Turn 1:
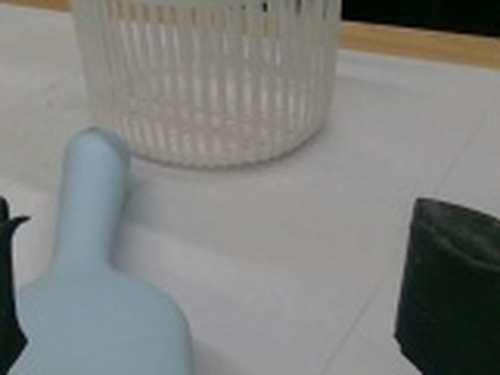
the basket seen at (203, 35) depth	27.7 centimetres
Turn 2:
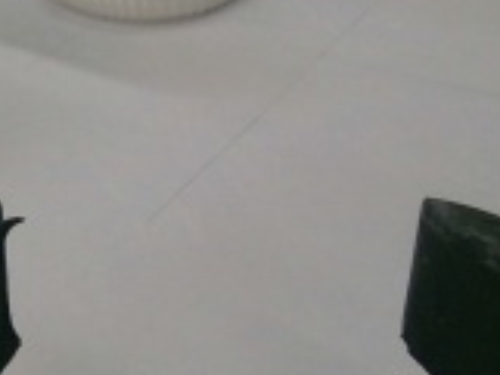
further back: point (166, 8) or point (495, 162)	Point (166, 8)
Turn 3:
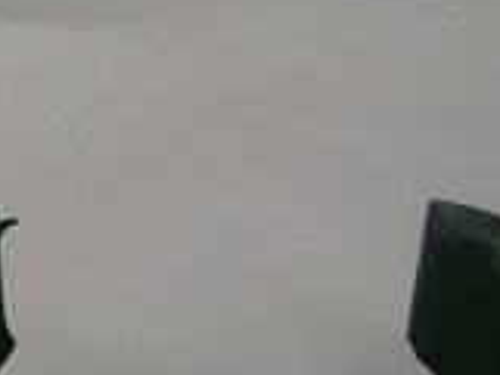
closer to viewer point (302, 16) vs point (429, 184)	Point (429, 184)
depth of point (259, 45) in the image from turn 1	28.7 centimetres
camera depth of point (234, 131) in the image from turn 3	23.1 centimetres
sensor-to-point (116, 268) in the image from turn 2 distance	21.6 centimetres
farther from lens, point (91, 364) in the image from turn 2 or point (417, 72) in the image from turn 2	Point (417, 72) in the image from turn 2
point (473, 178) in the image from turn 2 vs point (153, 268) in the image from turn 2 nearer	Point (153, 268) in the image from turn 2
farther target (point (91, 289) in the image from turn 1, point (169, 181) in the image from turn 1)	Point (169, 181) in the image from turn 1
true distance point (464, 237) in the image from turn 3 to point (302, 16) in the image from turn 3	20.7 centimetres
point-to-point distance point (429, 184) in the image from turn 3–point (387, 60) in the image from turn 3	7.0 centimetres
